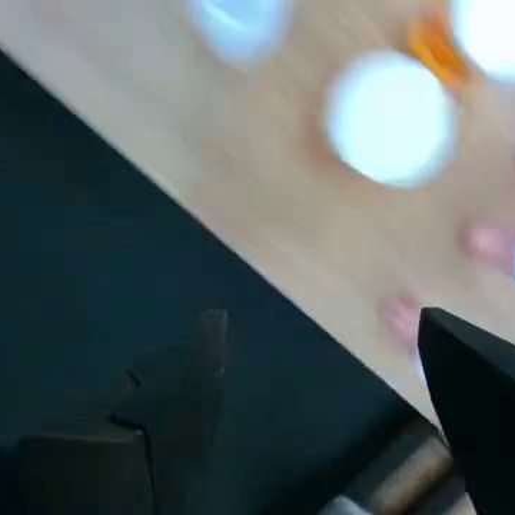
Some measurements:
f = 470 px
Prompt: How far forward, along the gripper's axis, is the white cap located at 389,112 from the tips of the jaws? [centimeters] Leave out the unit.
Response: 8.3

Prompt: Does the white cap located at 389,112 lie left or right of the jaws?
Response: right

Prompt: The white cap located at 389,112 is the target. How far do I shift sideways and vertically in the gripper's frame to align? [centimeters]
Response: 2.5 to the right, then 4.6 up

